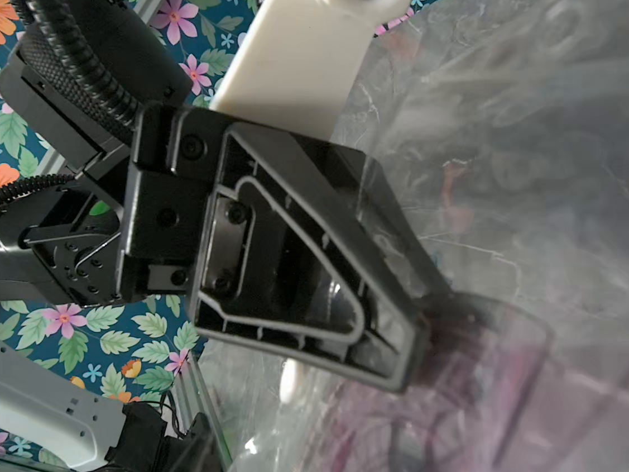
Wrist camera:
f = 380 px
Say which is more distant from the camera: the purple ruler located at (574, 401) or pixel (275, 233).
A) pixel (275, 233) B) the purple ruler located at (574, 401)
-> B
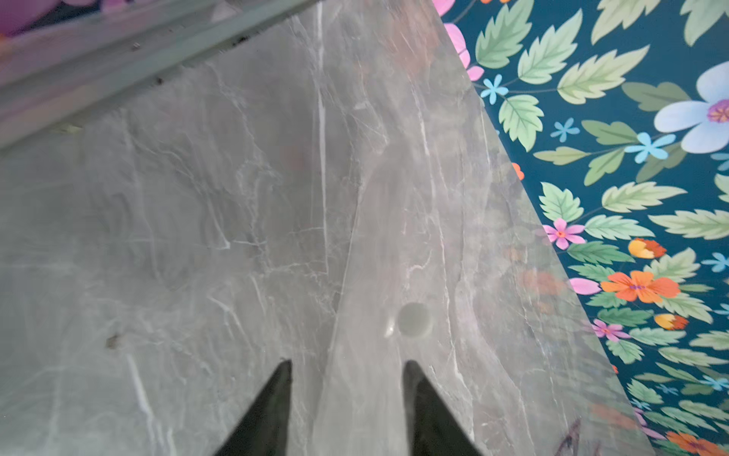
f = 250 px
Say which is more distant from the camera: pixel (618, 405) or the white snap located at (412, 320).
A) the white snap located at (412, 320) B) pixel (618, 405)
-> B
